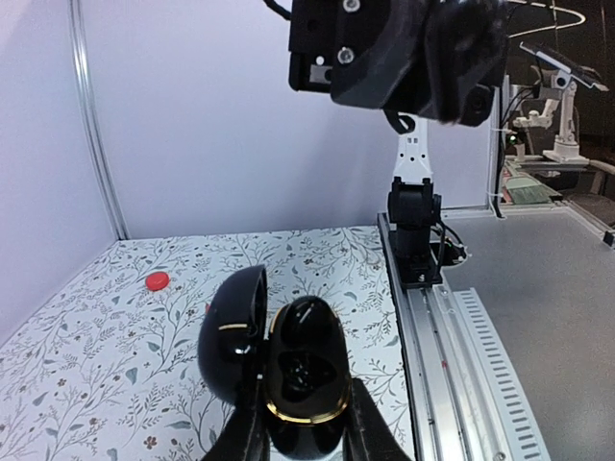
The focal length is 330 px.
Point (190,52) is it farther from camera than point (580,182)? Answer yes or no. No
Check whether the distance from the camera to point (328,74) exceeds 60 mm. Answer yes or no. Yes
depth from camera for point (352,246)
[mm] 648 mm
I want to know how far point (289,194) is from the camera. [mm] 780 mm
